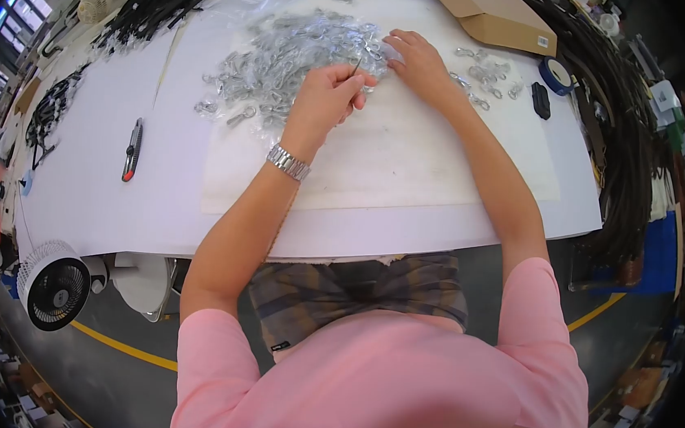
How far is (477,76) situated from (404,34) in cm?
18.8

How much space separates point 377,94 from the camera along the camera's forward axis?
413 mm

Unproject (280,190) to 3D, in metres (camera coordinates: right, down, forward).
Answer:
(-0.075, -0.028, 0.296)

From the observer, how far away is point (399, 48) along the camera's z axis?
1.209 feet

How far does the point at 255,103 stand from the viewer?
40.6cm

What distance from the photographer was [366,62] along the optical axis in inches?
14.89

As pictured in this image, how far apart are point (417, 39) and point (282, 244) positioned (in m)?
0.448

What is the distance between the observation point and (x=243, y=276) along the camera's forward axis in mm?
308

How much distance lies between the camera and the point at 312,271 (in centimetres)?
54.3

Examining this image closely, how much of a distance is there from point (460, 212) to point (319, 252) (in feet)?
0.763

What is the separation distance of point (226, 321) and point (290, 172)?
0.197m

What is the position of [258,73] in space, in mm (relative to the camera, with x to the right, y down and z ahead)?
(-156, -264, 397)

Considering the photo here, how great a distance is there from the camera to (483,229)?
369mm

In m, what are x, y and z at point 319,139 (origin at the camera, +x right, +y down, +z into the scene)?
(-0.028, -0.091, 0.295)

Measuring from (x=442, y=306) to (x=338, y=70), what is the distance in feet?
1.566

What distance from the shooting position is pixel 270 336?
1.561 feet

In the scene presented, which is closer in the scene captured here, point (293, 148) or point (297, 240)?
point (293, 148)

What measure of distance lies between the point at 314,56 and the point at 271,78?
88 mm

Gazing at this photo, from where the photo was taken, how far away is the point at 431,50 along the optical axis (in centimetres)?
37.1

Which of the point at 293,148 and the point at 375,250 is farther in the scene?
the point at 375,250
